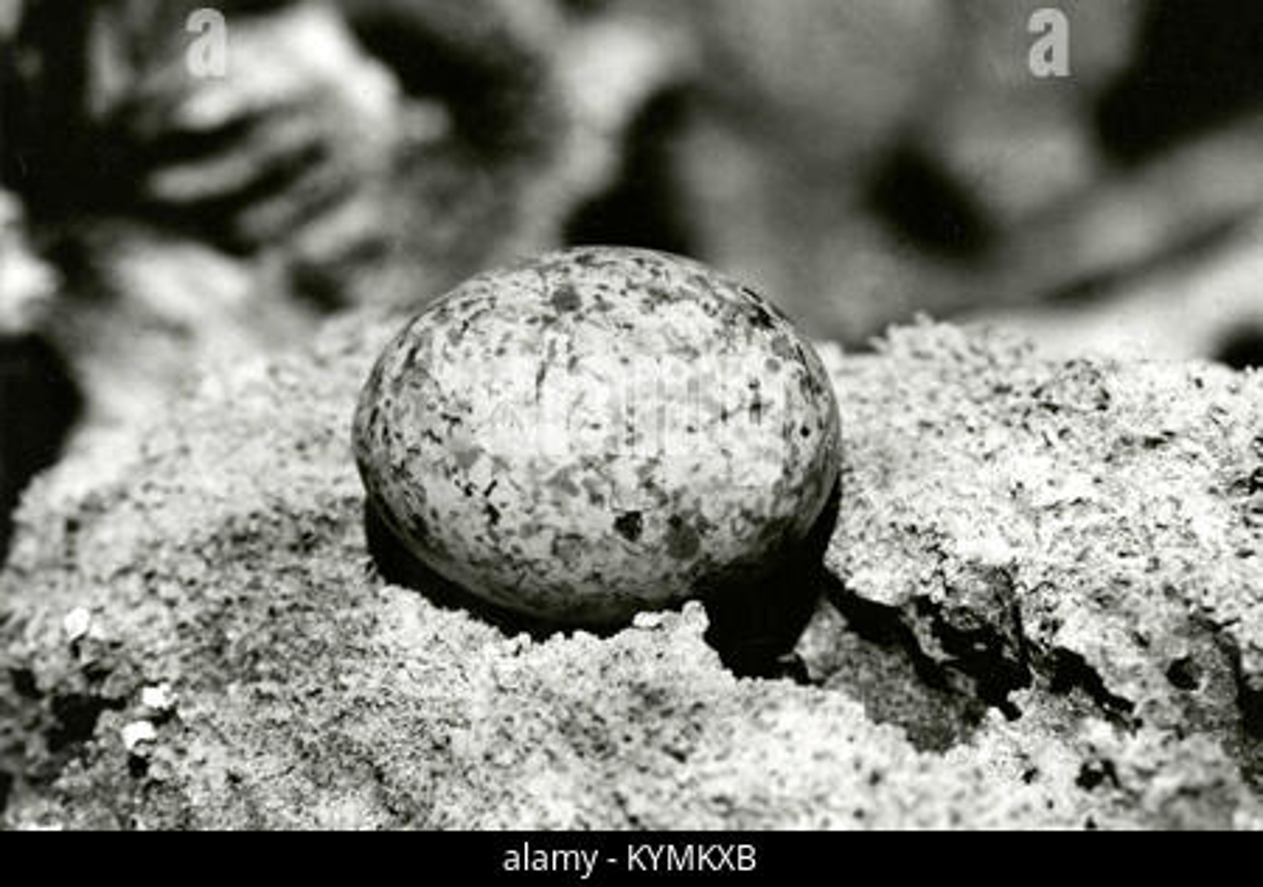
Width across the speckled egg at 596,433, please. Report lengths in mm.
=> Approx. 33 mm.
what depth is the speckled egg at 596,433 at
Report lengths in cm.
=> Approx. 15.6 cm.
